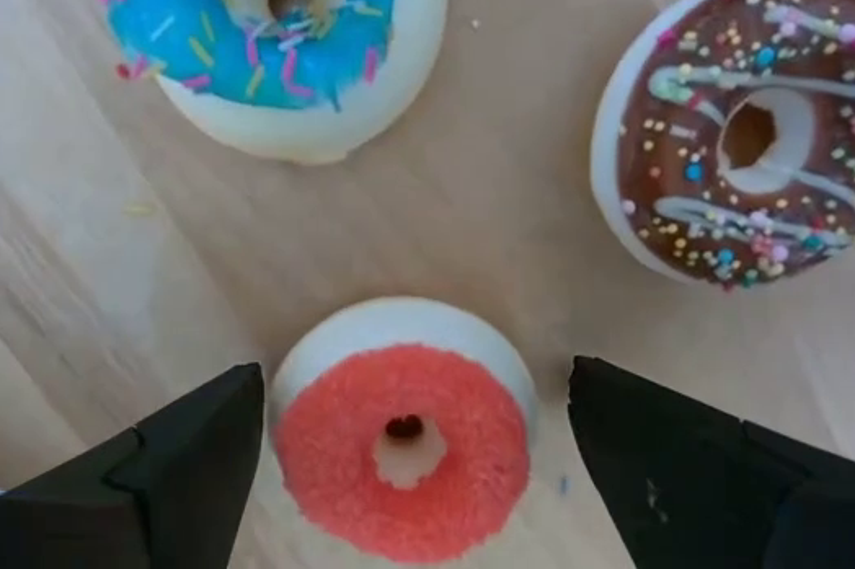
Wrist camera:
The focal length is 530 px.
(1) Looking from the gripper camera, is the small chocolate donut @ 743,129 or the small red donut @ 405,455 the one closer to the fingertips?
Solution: small red donut
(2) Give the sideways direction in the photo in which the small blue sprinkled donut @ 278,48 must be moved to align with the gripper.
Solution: right
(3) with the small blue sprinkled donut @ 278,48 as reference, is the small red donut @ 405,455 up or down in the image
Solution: down
